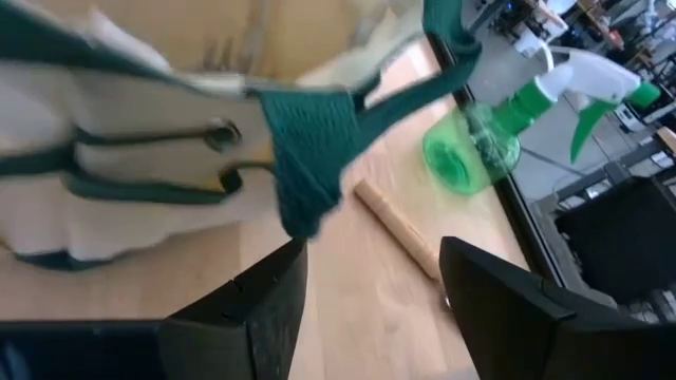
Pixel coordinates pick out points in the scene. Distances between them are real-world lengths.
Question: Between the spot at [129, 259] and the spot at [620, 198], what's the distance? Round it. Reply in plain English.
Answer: Going straight from the spot at [129, 259] to the spot at [620, 198] covers 2.5 metres.

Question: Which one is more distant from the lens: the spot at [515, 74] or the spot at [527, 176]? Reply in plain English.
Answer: Of the spot at [515, 74] and the spot at [527, 176], the one farther from the camera is the spot at [515, 74].

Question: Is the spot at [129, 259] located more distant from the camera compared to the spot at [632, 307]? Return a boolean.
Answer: False

